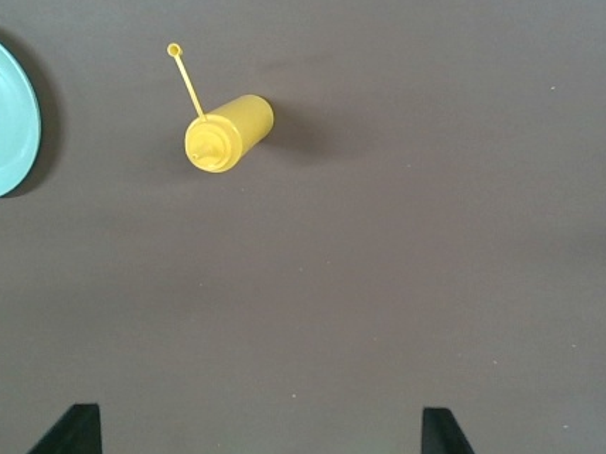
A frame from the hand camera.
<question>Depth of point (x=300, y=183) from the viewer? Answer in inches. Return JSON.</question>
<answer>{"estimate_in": 23.0}</answer>
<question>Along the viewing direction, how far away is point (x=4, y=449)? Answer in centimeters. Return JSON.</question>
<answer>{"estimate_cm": 78.2}</answer>
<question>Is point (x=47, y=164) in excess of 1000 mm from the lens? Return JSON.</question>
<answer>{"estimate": false}</answer>
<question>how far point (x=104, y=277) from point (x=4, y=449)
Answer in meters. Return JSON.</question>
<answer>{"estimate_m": 0.340}</answer>
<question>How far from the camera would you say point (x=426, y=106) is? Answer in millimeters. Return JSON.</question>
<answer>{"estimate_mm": 537}</answer>
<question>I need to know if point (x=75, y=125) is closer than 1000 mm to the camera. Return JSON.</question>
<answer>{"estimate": true}</answer>
